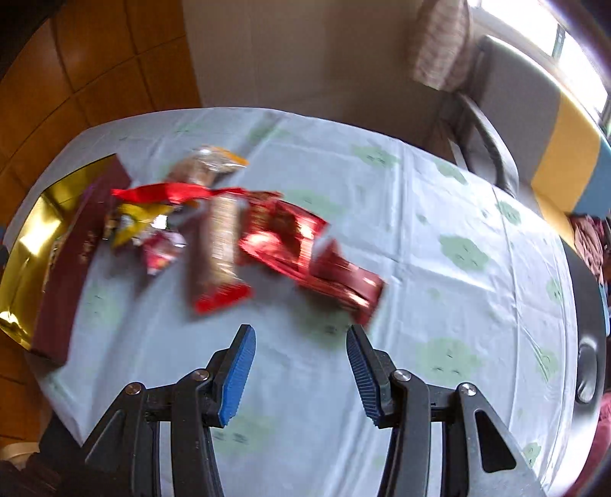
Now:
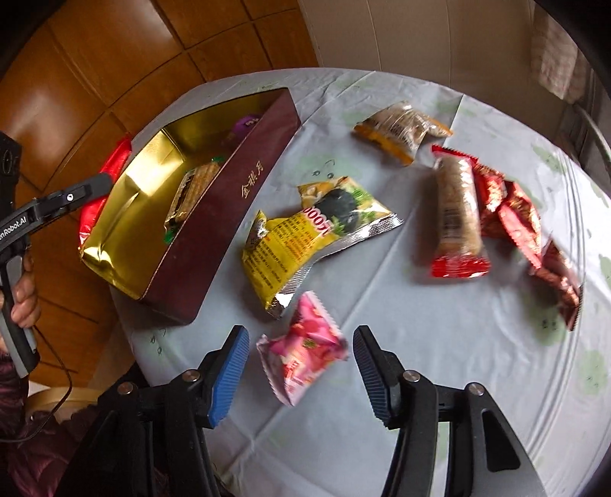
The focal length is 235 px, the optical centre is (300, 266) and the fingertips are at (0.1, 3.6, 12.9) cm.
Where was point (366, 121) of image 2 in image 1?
[170, 174]
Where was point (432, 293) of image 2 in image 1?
[199, 324]
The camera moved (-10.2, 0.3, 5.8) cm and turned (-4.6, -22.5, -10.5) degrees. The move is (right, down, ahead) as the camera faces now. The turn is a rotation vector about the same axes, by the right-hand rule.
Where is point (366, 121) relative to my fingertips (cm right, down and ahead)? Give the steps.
Match in image 1: (170, 174)
Lens distortion: too large to triangulate
Depth by eye ≈ 19.9 cm
Right of the camera ≈ 6.7 cm
Down from the camera ≈ -14.7 cm
From the fingertips = (right, down, depth) - fingertips = (6.7, -14.7, 19.9) - (0.1, 3.6, 12.9) = (6.6, -18.3, 7.0) cm
Between the fingers? no
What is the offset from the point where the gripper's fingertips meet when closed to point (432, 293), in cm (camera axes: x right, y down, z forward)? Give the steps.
Match in image 1: (199, 324)
Lens distortion: too large to triangulate
Depth by eye ≈ 13.5 cm
Right of the camera ≈ 8.5 cm
Down from the camera ≈ 1.7 cm
From the fingertips = (right, down, depth) - fingertips = (8.5, 1.7, 13.5) - (0.1, 3.6, 12.9) = (8.4, -1.9, 0.6) cm
Between the fingers? no
